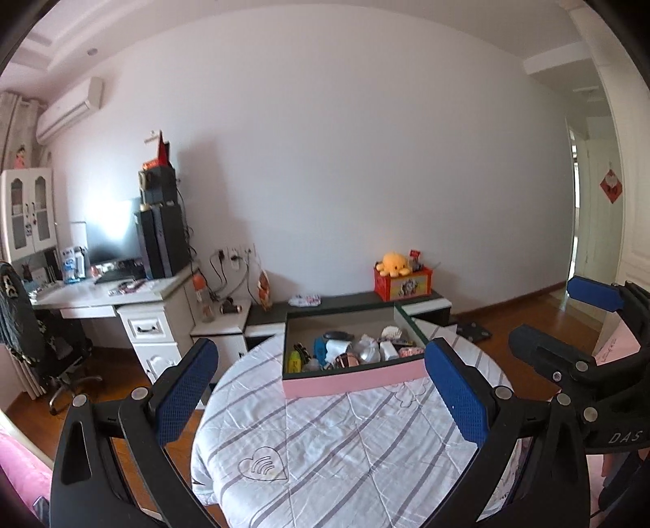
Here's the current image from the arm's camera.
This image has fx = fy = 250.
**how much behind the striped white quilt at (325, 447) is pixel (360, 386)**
0.1 m

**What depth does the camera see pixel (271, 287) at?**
1.5 m

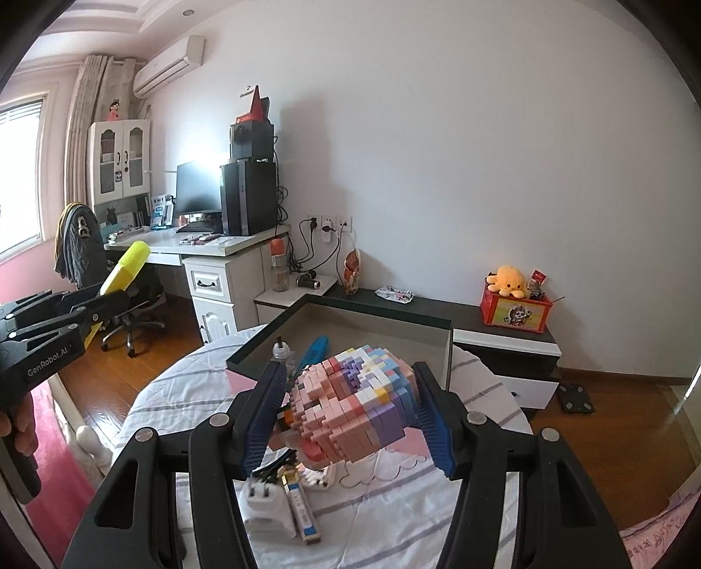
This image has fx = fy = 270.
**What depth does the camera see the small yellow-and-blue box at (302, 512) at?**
0.2 m

